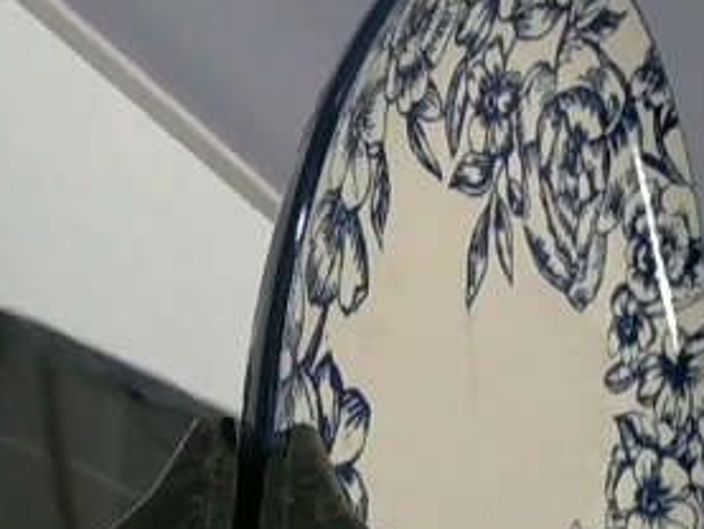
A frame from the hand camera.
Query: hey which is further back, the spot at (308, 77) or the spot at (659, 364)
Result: The spot at (308, 77)
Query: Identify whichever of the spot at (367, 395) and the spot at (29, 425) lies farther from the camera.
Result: The spot at (29, 425)
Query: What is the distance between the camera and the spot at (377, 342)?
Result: About 184 mm
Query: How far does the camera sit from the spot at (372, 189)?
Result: About 180 mm
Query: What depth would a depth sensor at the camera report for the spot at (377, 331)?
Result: About 183 mm
